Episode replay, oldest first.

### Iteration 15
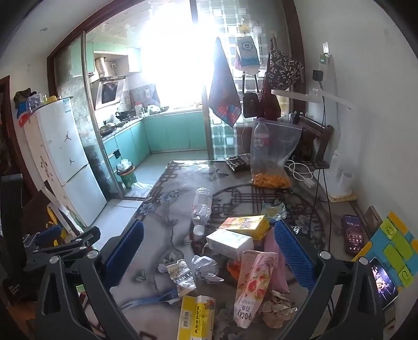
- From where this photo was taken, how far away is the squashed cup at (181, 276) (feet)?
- 1.0 feet.
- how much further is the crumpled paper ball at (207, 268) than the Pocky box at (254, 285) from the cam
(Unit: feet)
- 0.3 feet.
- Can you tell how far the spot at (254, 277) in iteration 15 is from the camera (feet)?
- 0.8 feet.
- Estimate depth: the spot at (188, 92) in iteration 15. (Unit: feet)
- 9.3 feet.

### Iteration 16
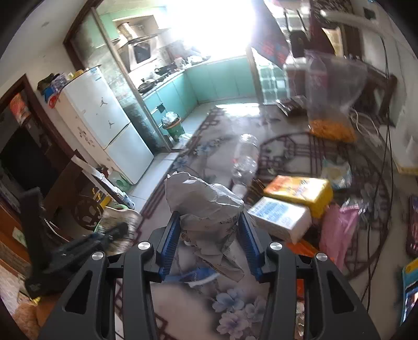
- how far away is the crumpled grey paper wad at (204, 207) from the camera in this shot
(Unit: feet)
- 0.3 feet.
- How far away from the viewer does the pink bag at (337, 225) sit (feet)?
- 0.6 feet.
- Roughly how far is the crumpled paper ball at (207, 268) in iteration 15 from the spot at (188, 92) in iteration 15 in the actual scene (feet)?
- 10.3 feet.
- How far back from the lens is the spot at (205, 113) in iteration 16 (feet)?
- 8.1 feet.
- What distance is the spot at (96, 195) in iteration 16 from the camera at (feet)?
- 5.8 feet.
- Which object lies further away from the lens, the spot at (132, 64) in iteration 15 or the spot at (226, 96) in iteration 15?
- The spot at (132, 64) in iteration 15.
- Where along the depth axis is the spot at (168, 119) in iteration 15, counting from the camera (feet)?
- 8.8 feet.
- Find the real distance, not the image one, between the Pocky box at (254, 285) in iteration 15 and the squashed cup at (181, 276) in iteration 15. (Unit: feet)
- 0.5 feet.
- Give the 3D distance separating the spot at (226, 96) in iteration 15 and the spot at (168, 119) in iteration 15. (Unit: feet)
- 6.2 feet.
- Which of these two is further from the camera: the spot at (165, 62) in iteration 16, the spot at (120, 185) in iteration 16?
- The spot at (165, 62) in iteration 16.
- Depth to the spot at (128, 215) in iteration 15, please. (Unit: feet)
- 5.3 feet.
